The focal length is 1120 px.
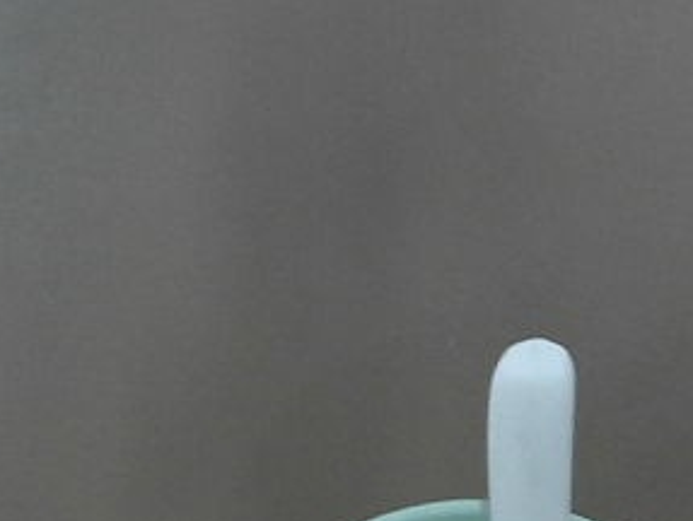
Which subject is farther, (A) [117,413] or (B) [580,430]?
(A) [117,413]

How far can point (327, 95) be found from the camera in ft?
1.121

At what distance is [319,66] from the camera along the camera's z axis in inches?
13.62

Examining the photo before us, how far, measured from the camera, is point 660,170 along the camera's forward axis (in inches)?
11.70

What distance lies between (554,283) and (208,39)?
0.143 m

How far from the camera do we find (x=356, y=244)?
0.321 meters

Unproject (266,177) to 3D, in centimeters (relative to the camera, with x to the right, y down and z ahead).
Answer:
(-2.4, -2.5, 34.0)

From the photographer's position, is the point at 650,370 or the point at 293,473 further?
the point at 293,473

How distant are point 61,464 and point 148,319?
50mm

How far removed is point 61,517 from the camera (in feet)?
1.069

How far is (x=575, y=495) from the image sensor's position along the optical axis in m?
0.277

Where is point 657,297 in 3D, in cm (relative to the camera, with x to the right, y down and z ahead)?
(8.1, 1.0, 28.6)

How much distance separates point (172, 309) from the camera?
33.6 cm

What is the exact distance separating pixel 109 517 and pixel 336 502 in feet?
0.228

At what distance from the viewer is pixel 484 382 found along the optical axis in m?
0.295

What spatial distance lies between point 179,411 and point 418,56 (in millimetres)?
126

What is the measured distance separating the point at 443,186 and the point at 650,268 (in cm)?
6.4

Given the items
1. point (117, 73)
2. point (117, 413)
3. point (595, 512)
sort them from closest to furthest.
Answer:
point (595, 512), point (117, 413), point (117, 73)

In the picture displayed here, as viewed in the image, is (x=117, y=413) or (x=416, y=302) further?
(x=117, y=413)

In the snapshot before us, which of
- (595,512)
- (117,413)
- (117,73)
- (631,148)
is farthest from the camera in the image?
(117,73)

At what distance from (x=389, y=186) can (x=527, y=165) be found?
40 millimetres

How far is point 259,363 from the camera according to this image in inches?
12.59

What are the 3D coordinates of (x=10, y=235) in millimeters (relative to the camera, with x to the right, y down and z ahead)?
(-108, -8, 366)
